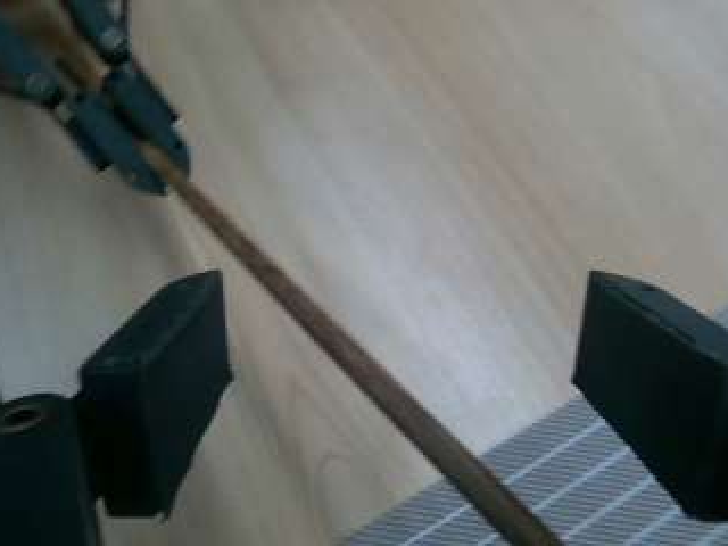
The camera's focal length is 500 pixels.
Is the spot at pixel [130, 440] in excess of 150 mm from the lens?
No.
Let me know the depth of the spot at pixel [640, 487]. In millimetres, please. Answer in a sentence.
From the viewpoint of this photo, the spot at pixel [640, 487] is 185 mm away.
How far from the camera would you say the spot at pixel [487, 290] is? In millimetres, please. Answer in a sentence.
The camera sees the spot at pixel [487, 290] at a depth of 210 mm.
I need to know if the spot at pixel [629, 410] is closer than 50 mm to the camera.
No.
